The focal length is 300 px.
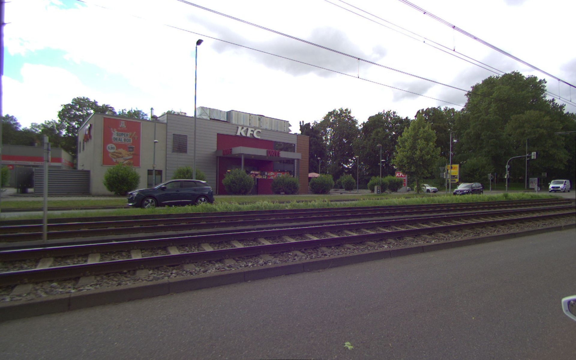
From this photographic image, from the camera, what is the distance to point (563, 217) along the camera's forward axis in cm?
1154

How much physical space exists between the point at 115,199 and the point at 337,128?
63275mm

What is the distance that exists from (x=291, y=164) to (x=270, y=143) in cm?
430

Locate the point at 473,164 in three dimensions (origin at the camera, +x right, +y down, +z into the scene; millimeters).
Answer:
(34990, -3302, 56349)

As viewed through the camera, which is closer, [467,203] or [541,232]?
[541,232]

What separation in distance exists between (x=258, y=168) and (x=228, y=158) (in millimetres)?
4194

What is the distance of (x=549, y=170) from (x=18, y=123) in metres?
126

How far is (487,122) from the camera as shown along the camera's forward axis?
60.7 m

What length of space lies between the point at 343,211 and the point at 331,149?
2568 inches

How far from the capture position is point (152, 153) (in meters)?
28.3

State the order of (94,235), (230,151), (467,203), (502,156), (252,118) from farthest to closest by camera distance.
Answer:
(502,156) → (252,118) → (230,151) → (467,203) → (94,235)

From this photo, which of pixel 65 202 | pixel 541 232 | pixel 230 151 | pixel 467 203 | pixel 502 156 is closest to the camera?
pixel 541 232

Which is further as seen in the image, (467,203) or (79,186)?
(79,186)

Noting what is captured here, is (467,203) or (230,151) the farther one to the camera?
(230,151)

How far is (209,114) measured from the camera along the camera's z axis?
3380cm

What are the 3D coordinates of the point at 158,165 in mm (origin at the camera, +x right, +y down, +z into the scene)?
(-12752, -1598, 28651)

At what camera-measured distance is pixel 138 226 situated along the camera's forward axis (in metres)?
7.58

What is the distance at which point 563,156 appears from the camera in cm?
6124

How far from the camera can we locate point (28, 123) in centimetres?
6839

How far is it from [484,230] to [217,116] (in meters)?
31.1

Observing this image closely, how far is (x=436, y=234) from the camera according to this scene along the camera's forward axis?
7630mm

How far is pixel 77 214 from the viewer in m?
9.07

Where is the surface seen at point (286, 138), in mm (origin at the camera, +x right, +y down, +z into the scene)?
(-471, -5549, 39183)
